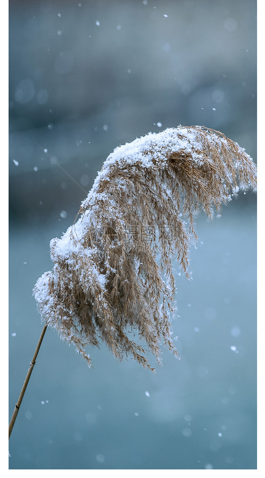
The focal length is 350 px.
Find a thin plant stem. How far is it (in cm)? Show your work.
Pixel: (26, 382)
Endpoints: (8, 437), (45, 325)
Size in the image = √((45 − 8)² + (437 − 325)²) = 118 px
Real size ≈ 11.5 cm
Depth = focal length × real size / size in the image = 350 × 11.5 / 118 = 34.1 cm
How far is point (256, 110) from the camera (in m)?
0.472
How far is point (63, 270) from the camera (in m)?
0.315
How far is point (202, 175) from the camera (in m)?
0.310
